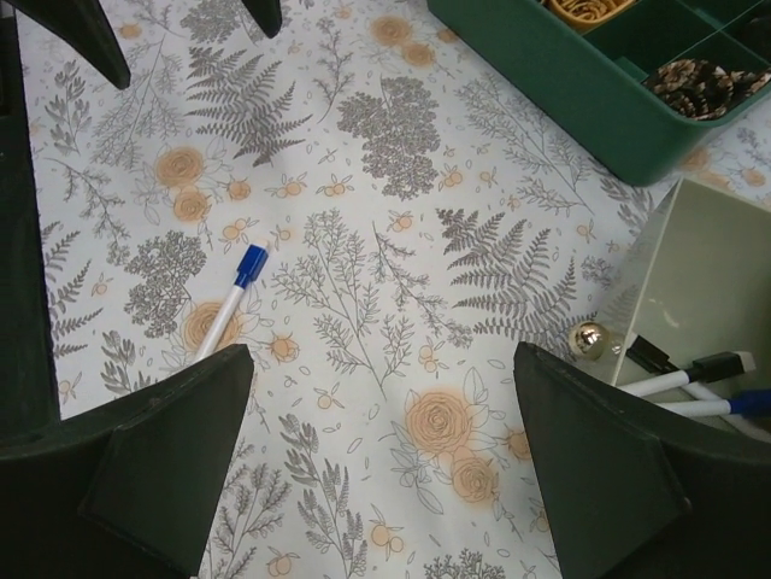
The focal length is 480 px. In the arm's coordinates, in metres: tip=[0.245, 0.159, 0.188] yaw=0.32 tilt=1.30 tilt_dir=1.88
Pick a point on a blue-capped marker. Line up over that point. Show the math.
Blue-capped marker: pixel (255, 256)
Spot straight below the gripper: (378, 435)
Offset right in the picture ≈ -0.091 m
Offset up in the picture ≈ 0.123 m
Picture right, in the arm's axes = (cos(yaw), sin(yaw)) = (cos(0.32), sin(0.32)) = (0.949, 0.315)
Picture up, in the arm's axes = (-sin(yaw), cos(yaw)) = (-0.315, 0.949)
Move = offset right × picture right + offset up × picture up = -0.091 × (0.949, 0.315) + 0.123 × (-0.315, 0.949) = (-0.125, 0.088) m
New position = tip + move = (0.245, 0.159) + (-0.125, 0.088) = (0.120, 0.247) m
Distance to move = √((-0.125)² + 0.088²) = 0.153 m
Lined up before the move (within 0.02 m)? 0.153 ≥ 0.02, so no
